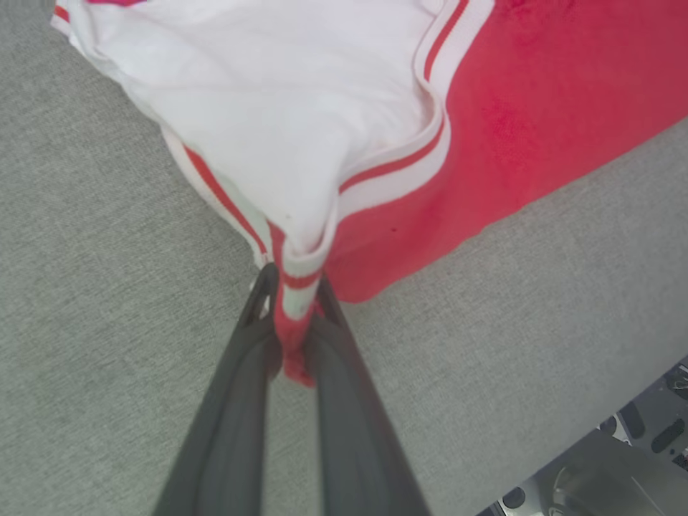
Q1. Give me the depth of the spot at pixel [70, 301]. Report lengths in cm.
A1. About 13.2cm

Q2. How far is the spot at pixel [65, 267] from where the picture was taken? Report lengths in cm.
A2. About 13.1cm

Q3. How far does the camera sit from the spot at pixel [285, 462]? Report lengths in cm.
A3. About 15.8cm

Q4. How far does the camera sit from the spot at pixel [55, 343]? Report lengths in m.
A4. About 0.131m

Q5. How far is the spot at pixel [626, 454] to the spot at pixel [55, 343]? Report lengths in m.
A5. About 0.516m

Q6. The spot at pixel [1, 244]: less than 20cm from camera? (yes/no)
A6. Yes

